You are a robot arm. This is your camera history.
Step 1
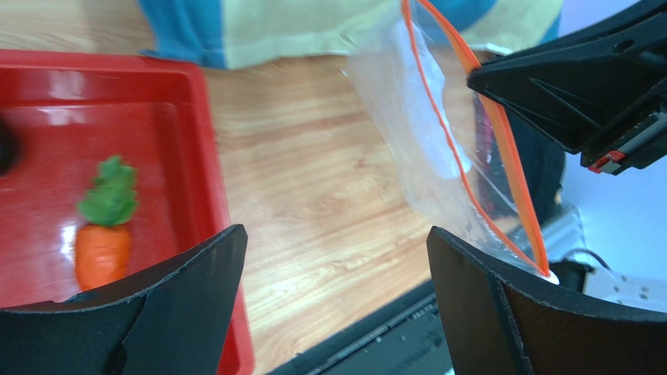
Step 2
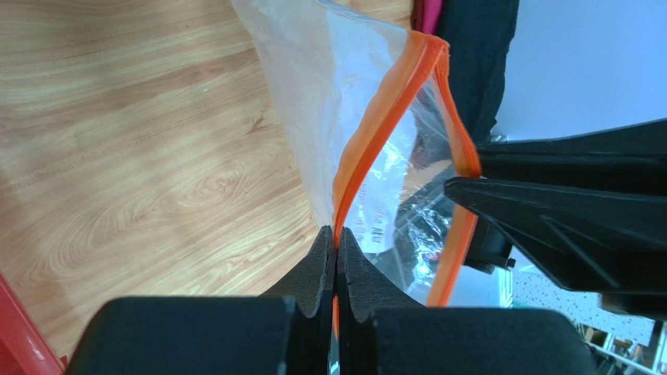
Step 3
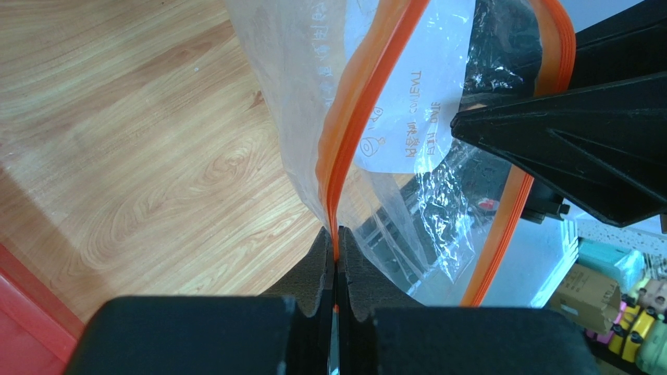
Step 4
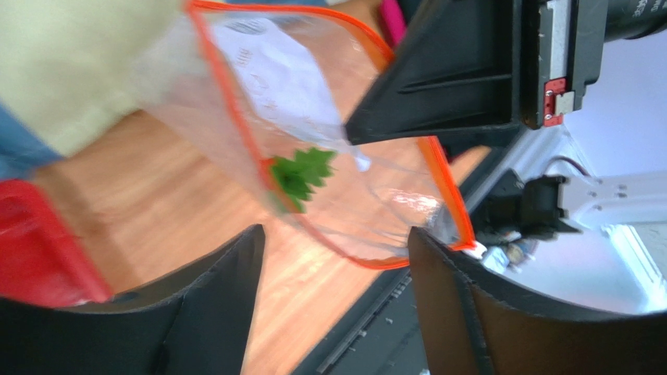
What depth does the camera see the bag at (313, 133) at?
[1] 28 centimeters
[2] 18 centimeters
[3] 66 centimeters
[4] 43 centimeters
2
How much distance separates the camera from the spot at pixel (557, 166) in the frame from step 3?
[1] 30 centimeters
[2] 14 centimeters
2
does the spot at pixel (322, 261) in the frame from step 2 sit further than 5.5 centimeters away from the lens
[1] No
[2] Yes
2
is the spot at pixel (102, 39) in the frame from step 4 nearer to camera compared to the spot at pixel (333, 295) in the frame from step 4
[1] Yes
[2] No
1
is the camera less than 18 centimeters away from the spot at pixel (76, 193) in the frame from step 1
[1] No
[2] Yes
1
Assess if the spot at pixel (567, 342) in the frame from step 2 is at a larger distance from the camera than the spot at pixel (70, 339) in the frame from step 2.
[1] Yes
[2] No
2
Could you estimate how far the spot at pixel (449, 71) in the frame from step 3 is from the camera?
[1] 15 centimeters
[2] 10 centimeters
1
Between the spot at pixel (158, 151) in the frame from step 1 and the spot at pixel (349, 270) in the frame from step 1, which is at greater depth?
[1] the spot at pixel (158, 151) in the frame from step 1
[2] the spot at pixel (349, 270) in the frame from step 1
2
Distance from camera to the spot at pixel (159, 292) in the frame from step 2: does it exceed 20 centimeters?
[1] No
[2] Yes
2
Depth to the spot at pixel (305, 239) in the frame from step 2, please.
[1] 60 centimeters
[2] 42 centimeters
2
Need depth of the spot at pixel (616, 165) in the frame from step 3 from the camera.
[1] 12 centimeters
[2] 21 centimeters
1
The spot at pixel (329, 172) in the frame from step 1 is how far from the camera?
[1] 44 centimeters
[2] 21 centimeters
1
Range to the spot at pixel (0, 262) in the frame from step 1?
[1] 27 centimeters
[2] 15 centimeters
1
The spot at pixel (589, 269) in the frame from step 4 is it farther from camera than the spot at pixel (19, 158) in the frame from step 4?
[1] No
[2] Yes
2
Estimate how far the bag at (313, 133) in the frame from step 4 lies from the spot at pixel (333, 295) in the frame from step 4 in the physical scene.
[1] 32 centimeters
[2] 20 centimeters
1
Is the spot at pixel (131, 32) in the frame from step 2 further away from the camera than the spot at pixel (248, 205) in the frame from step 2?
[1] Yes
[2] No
2
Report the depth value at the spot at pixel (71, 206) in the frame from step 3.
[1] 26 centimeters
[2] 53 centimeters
1
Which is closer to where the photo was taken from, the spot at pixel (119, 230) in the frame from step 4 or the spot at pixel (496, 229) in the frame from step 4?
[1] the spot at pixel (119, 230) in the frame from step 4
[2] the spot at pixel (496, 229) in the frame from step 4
1
